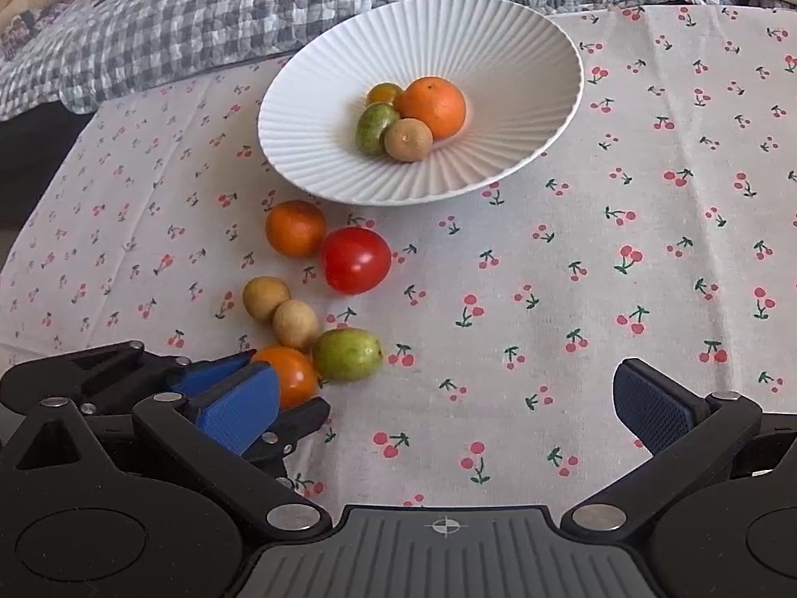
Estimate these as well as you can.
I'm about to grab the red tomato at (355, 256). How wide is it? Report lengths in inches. I'd estimate 1.5 inches.
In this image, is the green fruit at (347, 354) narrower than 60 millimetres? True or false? True
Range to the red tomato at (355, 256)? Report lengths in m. Looks like 0.276 metres.
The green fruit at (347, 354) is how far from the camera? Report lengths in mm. 246 millimetres or so.
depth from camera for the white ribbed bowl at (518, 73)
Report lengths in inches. 13.5 inches from the camera.
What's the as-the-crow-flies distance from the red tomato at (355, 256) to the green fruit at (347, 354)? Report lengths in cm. That's roughly 5.5 centimetres.
